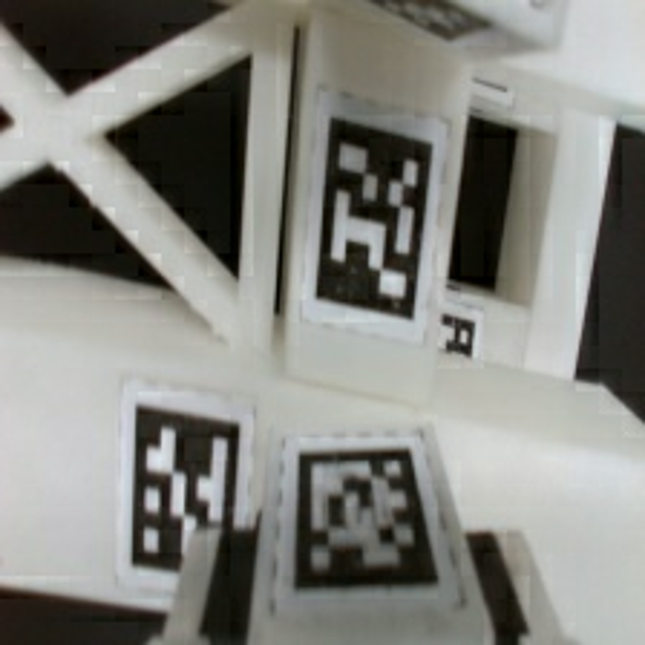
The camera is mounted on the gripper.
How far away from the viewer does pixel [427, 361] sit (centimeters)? 9.3 centimeters.
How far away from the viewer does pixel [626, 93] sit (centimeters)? 8.9 centimeters.
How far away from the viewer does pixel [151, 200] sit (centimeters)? 9.7 centimeters.
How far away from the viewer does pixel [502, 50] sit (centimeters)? 6.7 centimeters.
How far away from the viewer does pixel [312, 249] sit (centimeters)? 8.8 centimeters.
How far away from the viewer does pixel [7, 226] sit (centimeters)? 17.5 centimeters.
